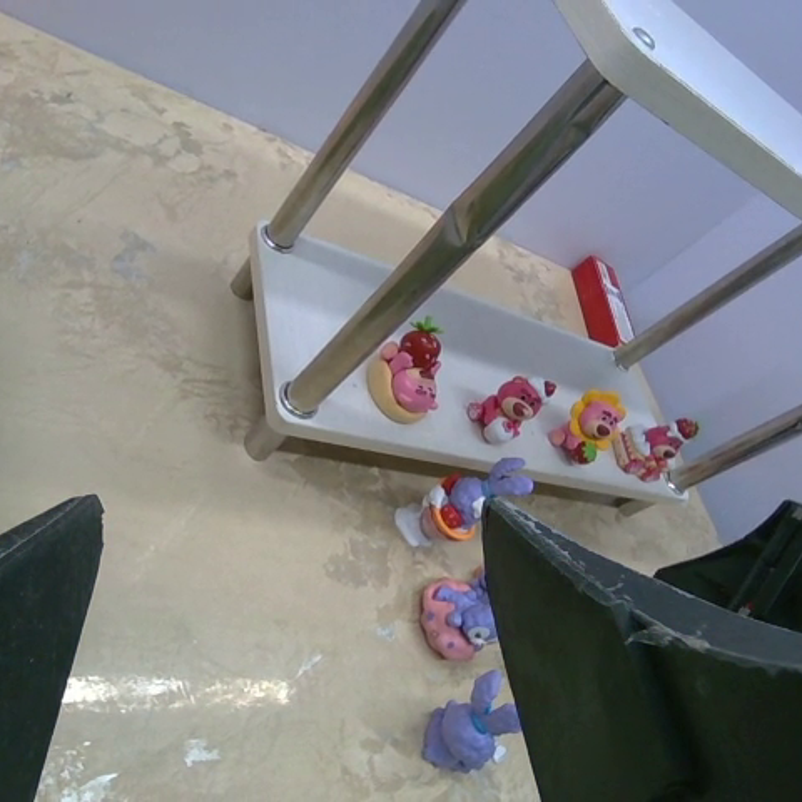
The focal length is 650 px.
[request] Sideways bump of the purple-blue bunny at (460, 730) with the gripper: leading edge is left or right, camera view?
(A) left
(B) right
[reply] B
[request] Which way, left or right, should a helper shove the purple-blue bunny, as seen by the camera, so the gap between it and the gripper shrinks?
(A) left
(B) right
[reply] A
